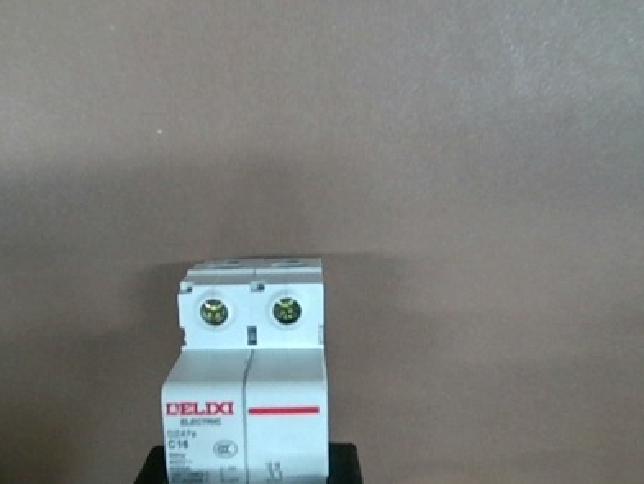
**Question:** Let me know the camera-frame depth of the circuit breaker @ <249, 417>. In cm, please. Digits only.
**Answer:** 13.9

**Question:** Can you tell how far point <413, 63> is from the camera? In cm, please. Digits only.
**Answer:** 18.6

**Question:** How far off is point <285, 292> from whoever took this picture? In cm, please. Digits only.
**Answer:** 15.8

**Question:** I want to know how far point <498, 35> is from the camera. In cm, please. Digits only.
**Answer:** 18.5

